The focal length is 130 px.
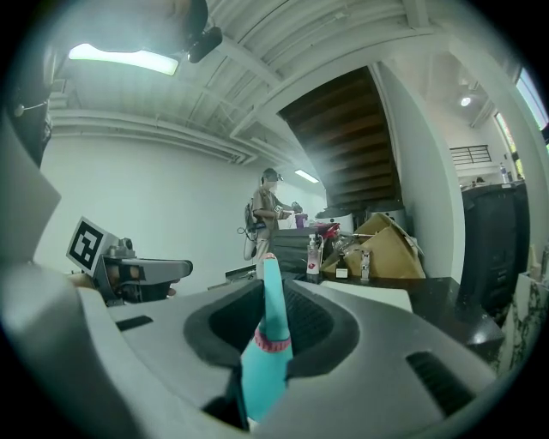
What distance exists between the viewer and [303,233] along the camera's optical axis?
1054mm

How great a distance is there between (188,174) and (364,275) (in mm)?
2437

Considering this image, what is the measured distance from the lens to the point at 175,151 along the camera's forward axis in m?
1.638

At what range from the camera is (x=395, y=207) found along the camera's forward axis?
120.8 centimetres

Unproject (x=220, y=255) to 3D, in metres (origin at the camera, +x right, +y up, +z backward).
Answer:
(-0.930, -0.650, -2.057)

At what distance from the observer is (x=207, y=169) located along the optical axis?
2.019 m

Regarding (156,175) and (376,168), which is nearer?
(156,175)

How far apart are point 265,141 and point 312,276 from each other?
208.9cm

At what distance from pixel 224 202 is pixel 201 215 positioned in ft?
1.560

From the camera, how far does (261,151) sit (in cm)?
234.3

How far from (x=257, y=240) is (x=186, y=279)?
1.293m

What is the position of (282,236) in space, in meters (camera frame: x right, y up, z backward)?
(0.072, -0.174, -1.200)

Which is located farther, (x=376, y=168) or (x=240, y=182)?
(x=240, y=182)

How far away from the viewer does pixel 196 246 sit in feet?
5.911

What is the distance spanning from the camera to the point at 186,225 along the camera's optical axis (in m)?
1.734

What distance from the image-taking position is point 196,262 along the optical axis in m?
1.775

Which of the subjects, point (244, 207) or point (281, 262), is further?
point (244, 207)

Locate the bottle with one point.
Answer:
[264, 348]
